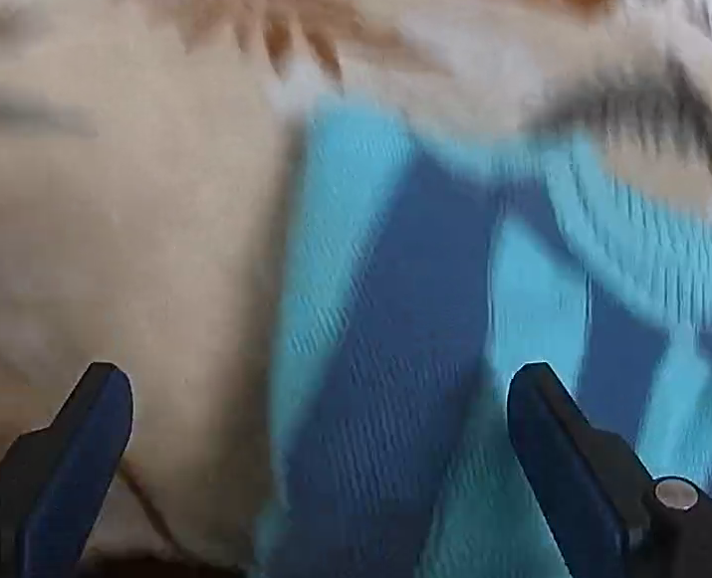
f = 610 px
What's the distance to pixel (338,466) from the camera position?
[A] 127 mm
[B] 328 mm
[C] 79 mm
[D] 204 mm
A
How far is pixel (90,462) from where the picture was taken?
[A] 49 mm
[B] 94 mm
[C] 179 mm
B
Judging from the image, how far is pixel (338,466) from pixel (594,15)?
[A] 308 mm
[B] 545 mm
A
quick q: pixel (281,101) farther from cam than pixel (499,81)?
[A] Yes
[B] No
B
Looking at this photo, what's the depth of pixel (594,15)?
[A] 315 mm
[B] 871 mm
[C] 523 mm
A
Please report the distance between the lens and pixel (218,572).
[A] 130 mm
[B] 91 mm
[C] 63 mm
A
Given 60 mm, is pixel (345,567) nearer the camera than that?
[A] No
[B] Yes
A
